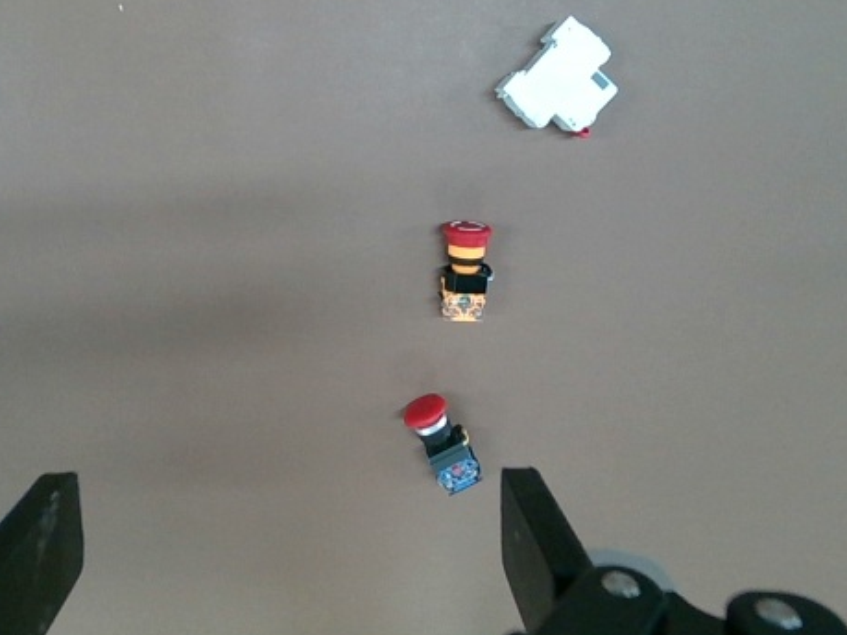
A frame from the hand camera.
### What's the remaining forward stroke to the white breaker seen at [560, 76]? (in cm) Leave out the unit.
38.7

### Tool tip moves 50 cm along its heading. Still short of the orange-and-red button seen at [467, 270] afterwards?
no

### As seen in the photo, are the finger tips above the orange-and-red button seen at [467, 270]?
no

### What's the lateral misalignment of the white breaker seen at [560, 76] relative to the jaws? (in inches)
7.1 to the right

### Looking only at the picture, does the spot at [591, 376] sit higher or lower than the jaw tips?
higher

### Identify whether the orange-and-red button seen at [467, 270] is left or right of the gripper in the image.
right

